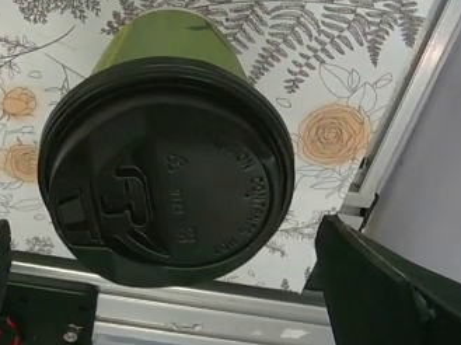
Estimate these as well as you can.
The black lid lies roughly three centimetres from the fingertips.
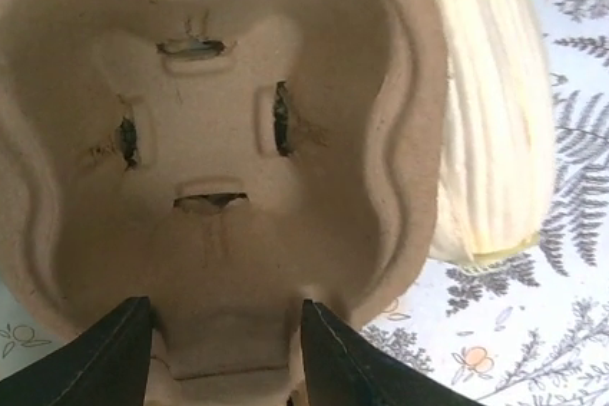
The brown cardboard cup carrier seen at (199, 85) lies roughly six centimetres from the fingertips.
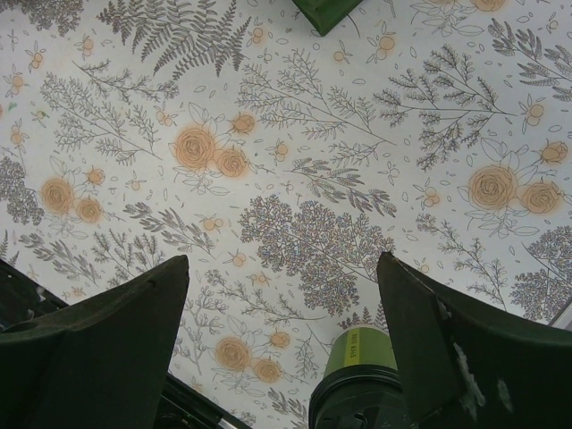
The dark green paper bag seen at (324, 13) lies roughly twenty-three centimetres from the fingertips.
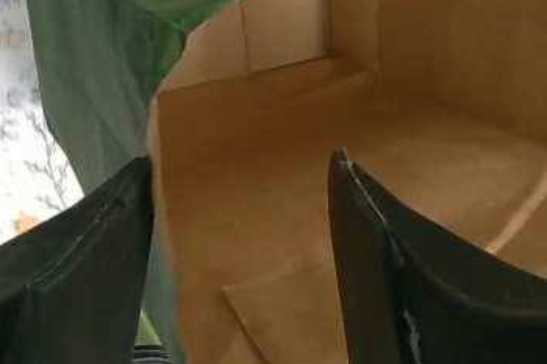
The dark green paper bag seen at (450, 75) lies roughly twenty-one centimetres from the fingertips.
